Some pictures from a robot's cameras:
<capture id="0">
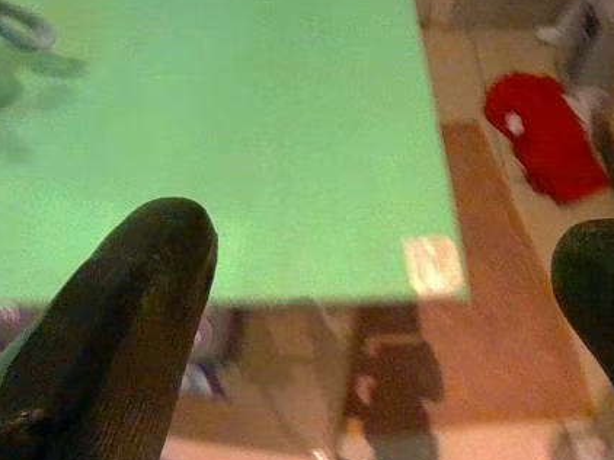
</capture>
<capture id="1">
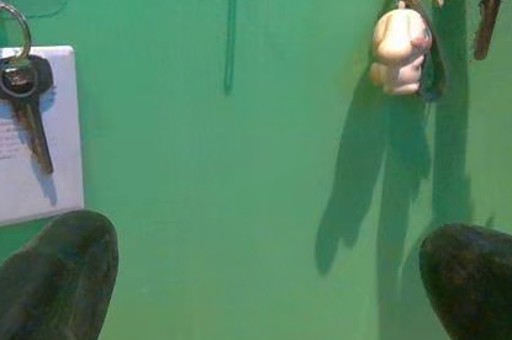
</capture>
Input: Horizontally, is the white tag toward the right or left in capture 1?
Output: left
